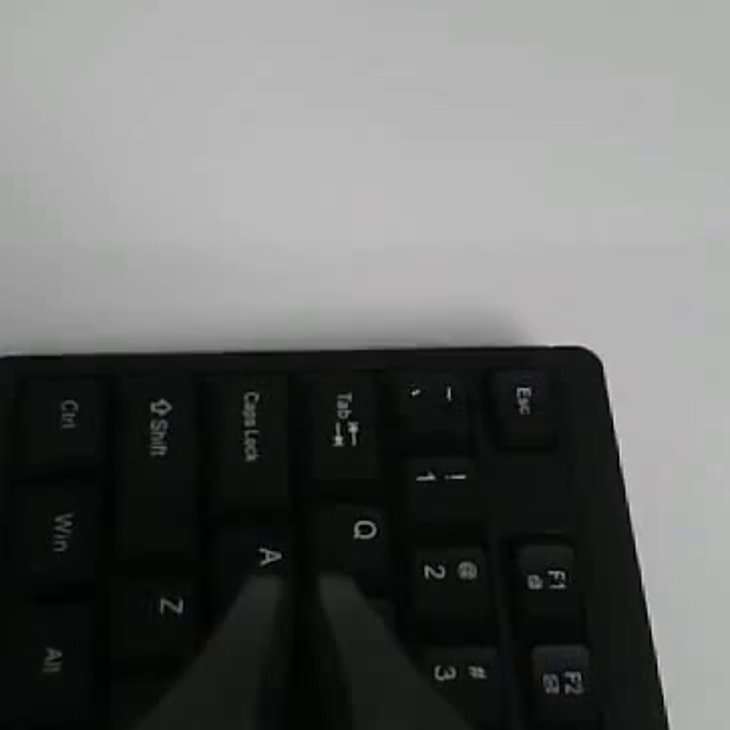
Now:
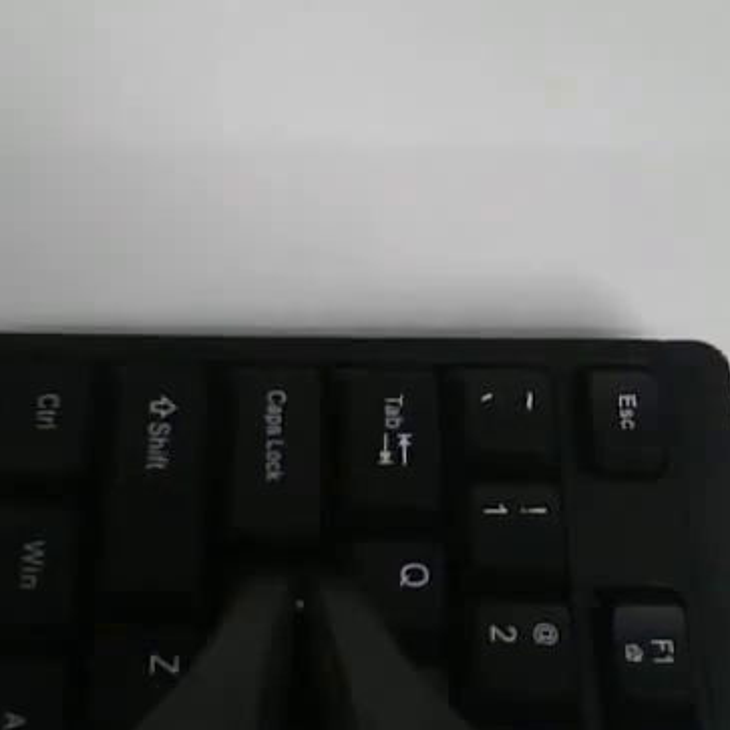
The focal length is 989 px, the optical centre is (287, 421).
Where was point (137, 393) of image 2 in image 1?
[137, 397]
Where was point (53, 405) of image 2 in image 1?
[73, 408]
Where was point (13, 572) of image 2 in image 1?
[46, 539]
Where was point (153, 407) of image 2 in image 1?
[153, 407]
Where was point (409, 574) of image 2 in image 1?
[360, 529]
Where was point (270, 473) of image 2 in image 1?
[248, 456]
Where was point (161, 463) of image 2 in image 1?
[162, 451]
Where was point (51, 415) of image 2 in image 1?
[72, 416]
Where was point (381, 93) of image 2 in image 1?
[323, 162]
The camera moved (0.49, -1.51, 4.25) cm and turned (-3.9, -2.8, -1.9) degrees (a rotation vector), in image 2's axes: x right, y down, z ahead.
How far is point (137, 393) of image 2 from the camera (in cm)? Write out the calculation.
Match in image 1: (137, 397)
Lens distortion: small
Corrected for the turn = (137, 397) rotated by (3.9, 2.8, 1.9) degrees = (188, 326)
Shift in y = 326 - 393 = -67 px
Pixels from centre = 326 - 421 = -95 px
Depth = (focal length * move down - pixels from centre * move ahead) / shift = (989 * (-1.51) - (-95) * 4.25) / (-67) = (-1493.39 - (-403.75)) / (-67) = -1089.64 / (-67) = 16.3 cm
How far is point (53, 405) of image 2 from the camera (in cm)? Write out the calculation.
Match in image 1: (73, 408)
Lens distortion: small
Corrected for the turn = (73, 408) rotated by (3.9, 2.8, 1.9) degrees = (124, 335)
Shift in x = 124 - 53 = 71 px
Pixels from centre = 124 - 287 = -163 px
Depth = (focal length * move right - pixels from centre * move ahead) / shift = (989 * 0.49 - (-163) * 4.25) / 71 = (484.61 - (-692.75)) / 71 = 1177.36 / 71 = 16.6 cm
